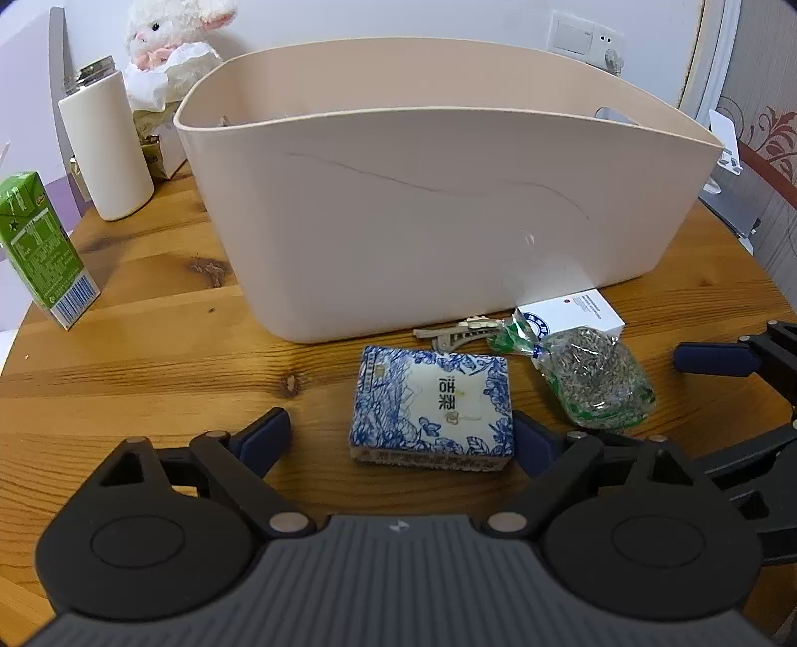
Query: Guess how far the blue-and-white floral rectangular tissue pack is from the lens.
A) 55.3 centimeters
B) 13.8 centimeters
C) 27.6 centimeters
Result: B) 13.8 centimeters
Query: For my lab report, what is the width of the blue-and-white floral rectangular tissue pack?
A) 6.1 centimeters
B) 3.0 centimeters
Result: A) 6.1 centimeters
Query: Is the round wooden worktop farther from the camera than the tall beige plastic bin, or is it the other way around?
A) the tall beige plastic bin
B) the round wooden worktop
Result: B) the round wooden worktop
